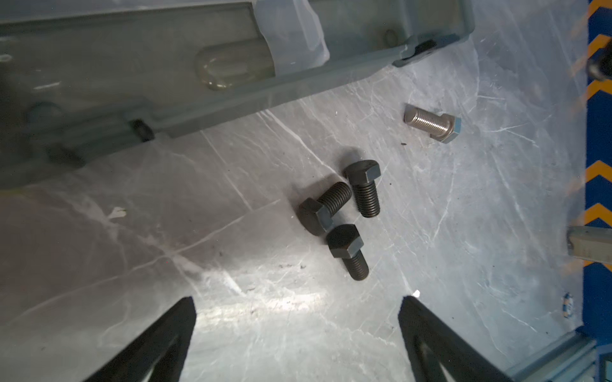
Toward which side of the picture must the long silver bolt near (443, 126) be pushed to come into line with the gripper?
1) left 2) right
1
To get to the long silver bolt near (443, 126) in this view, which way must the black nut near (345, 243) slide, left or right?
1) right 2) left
1
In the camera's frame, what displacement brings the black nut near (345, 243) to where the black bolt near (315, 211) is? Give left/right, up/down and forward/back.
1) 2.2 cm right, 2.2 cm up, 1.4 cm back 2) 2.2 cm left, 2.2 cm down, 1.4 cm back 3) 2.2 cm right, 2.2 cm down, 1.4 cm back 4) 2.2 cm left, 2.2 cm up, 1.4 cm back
4
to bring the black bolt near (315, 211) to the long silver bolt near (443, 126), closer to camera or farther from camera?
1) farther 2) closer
1
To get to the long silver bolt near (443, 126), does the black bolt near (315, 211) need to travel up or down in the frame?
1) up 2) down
1
